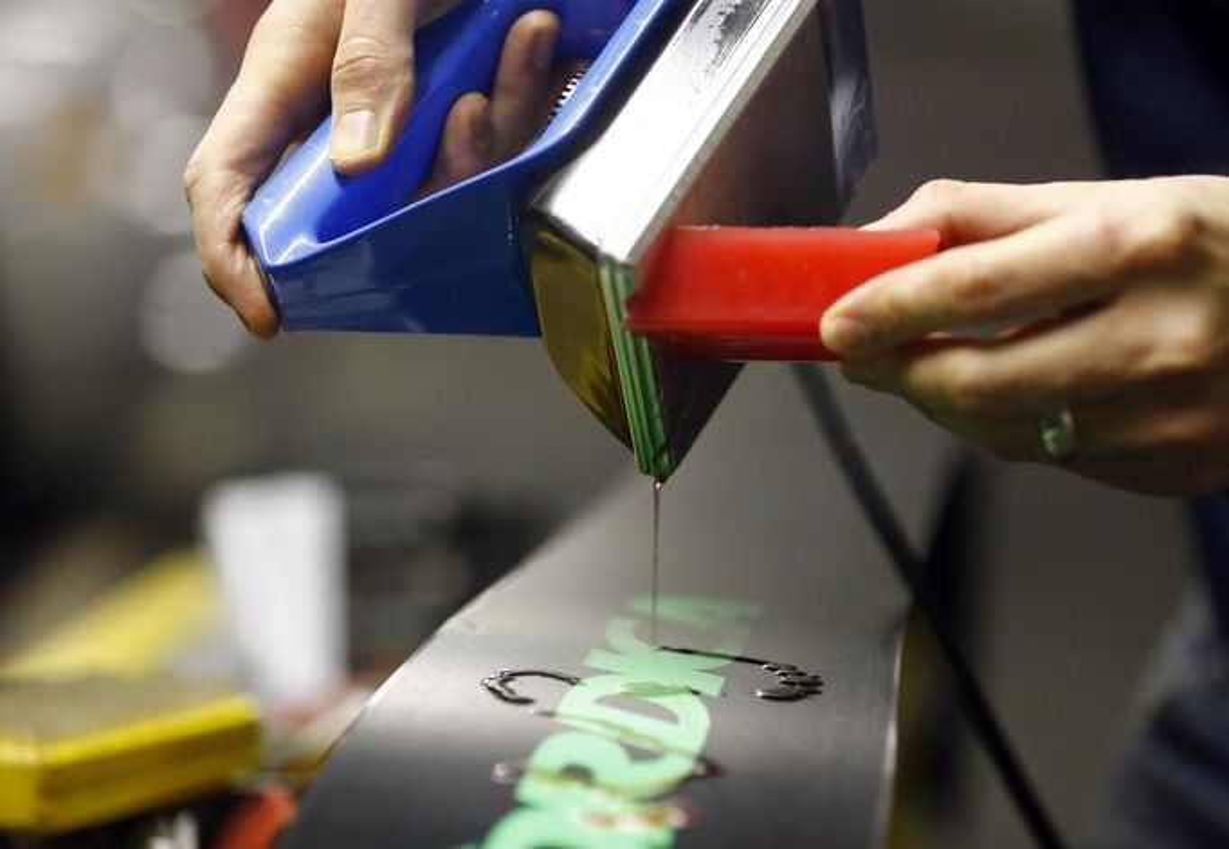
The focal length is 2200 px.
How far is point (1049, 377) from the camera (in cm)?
52.1
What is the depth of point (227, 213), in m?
0.618
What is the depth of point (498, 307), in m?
0.595
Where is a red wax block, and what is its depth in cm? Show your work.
Position in the image: (761, 285)
Endpoints: (624, 321), (937, 246)
Apparent size = sqrt((937 - 624)^2 + (321 - 246)^2) = 322 px
True size ≈ 7.8 cm
Distance = focal length * true size / apparent size = 2200 * 7.8 / 322 = 53.3 cm
